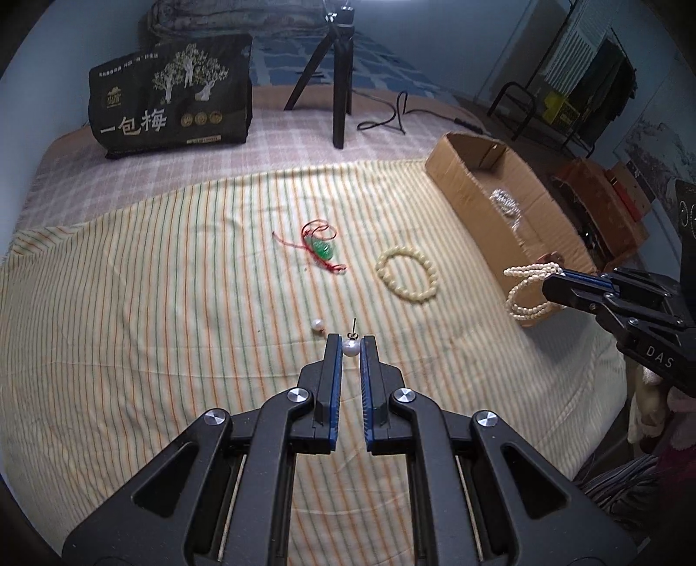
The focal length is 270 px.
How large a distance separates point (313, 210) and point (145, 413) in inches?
9.59

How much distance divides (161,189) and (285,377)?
0.242 meters

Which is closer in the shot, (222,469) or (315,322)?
(222,469)

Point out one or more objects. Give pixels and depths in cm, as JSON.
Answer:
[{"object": "pearl earring", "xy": [350, 347], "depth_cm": 11.7}]

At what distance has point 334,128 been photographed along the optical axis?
1.090ft

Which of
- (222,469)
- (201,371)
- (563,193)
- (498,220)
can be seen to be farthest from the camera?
(563,193)

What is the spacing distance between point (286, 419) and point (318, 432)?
0.39 inches

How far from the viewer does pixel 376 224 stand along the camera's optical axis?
0.911ft

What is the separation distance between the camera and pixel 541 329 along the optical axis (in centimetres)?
26.4

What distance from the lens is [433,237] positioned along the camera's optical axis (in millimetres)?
286

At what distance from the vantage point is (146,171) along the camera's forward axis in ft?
0.798

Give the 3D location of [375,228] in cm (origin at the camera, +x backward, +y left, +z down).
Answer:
(-27.4, -2.8, -4.8)

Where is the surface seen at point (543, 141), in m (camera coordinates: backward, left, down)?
(-1.721, -1.764, -1.203)

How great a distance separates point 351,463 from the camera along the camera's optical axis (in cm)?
16.3

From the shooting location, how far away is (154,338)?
0.553 ft

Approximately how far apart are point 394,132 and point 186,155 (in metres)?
0.315

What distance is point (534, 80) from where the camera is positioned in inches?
55.25

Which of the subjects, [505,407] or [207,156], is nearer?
[505,407]
